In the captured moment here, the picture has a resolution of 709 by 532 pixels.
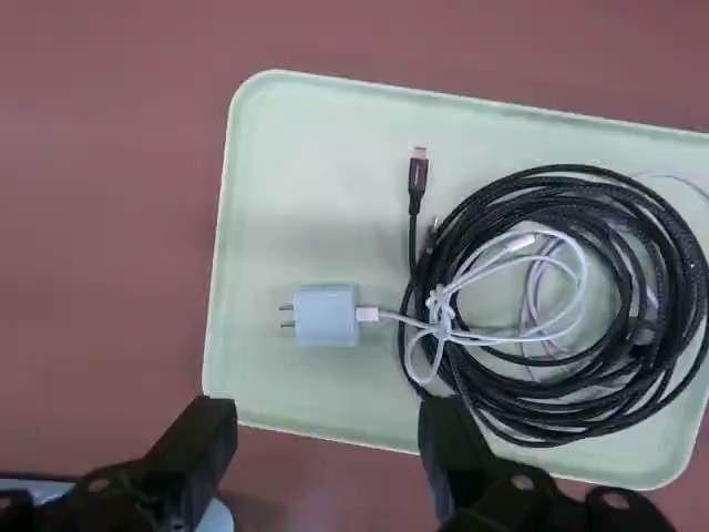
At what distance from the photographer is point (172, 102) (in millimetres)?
311

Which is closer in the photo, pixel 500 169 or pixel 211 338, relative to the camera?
pixel 500 169

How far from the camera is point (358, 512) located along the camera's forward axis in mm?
353

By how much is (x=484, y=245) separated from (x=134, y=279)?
266 mm

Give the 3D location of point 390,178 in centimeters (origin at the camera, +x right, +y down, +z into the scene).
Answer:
(2.4, -6.7, 31.2)

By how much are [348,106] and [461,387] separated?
0.219m

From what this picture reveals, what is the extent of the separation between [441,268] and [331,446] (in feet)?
0.554

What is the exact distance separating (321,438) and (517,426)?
151mm

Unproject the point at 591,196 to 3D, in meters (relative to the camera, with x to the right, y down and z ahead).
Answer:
(0.162, -0.051, 0.295)

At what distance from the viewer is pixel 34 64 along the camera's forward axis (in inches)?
12.28

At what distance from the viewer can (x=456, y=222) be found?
30.5cm

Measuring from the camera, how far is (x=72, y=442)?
0.356 metres

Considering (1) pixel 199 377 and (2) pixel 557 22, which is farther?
(1) pixel 199 377

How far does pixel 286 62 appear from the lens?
30.4 cm

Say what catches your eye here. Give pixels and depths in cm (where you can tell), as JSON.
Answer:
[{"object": "green tray", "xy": [298, 166], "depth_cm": 31.4}, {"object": "charger", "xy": [325, 316], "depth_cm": 31.5}, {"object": "coiled black cable", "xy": [564, 300]}]

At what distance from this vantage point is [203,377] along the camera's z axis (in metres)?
0.336

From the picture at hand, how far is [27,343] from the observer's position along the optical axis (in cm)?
34.5
